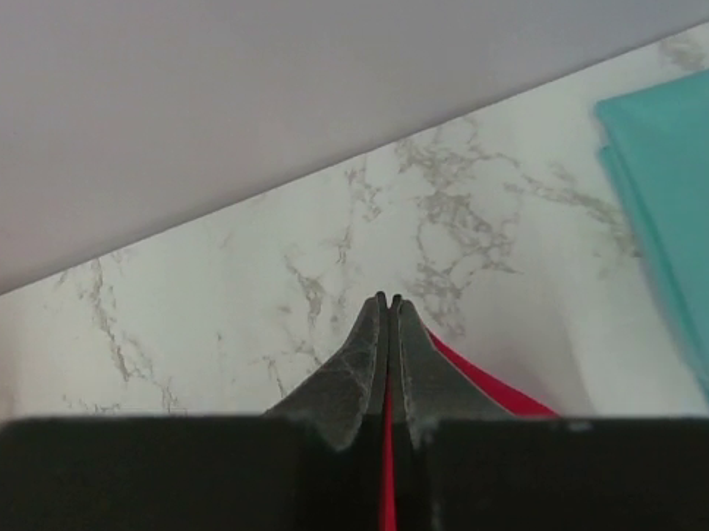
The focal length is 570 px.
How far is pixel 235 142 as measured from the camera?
1.162 ft

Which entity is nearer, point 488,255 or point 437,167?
point 488,255

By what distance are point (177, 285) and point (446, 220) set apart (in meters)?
0.194

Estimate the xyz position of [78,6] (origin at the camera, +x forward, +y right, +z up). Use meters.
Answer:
(0.250, -0.119, 0.113)

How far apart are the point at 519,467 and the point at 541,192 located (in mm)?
309

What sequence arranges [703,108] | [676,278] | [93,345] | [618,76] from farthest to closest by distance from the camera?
1. [93,345]
2. [618,76]
3. [703,108]
4. [676,278]

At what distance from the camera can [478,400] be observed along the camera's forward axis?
8.4cm

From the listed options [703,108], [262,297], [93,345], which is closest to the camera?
[703,108]

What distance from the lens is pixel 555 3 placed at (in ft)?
0.927

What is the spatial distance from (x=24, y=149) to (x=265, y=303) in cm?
16.4

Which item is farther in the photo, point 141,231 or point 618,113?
point 141,231

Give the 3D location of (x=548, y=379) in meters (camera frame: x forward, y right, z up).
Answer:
(0.291, 0.100, -0.059)

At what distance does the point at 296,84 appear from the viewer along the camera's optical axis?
1.027 feet

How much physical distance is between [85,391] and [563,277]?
1.078 feet

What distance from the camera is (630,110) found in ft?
0.950

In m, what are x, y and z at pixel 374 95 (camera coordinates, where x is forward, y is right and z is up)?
(0.331, 0.012, 0.100)

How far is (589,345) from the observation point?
11.30 inches

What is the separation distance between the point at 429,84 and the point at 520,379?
0.572ft

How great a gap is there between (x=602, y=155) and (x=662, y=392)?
13.0 centimetres

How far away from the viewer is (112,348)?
16.36 inches

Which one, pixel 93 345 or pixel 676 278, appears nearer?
pixel 676 278

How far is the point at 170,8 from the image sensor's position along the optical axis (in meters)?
0.257

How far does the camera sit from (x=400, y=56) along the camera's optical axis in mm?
305
